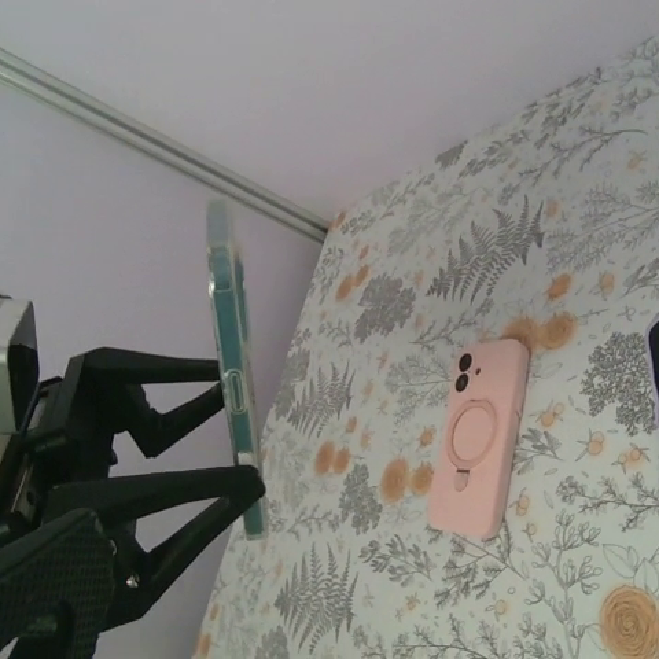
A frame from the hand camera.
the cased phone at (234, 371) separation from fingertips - 15.1cm
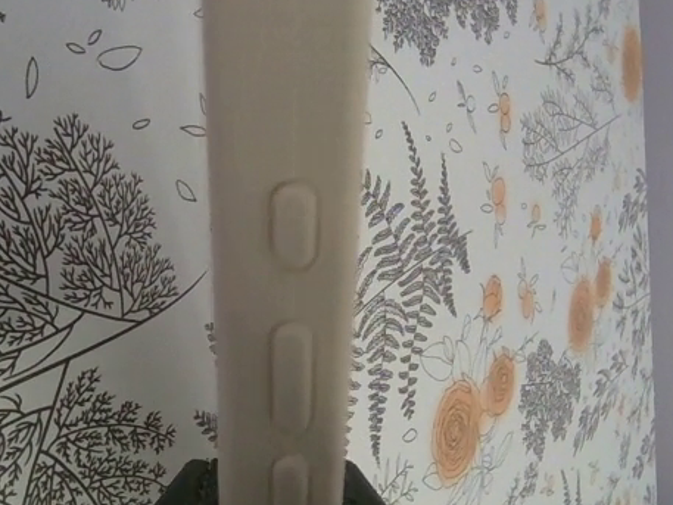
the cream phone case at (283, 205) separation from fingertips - 6.0cm
